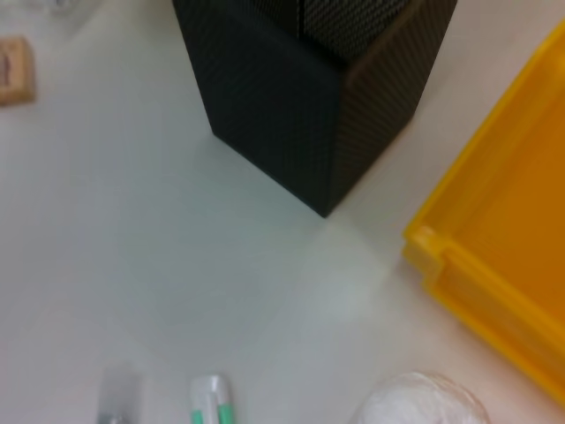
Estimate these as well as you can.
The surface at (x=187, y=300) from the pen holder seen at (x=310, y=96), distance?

11.5 cm.

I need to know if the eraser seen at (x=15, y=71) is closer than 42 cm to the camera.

Yep.

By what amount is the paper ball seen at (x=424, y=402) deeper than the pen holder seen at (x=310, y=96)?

5.2 cm.

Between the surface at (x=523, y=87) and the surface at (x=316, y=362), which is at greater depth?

The surface at (x=316, y=362).

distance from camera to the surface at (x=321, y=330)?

22.9 cm.

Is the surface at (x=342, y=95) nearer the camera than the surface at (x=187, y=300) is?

Yep.

